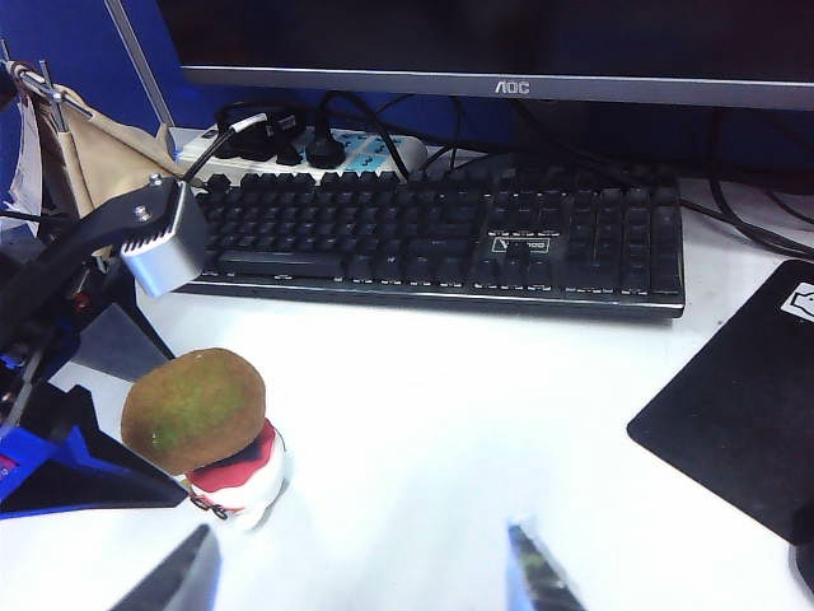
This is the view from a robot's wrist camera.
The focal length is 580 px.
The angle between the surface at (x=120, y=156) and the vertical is 5 deg.
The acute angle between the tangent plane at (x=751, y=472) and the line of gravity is 89 deg.
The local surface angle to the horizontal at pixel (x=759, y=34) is 90 deg.
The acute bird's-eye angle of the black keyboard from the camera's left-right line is 16 deg.
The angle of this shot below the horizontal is 42 deg.
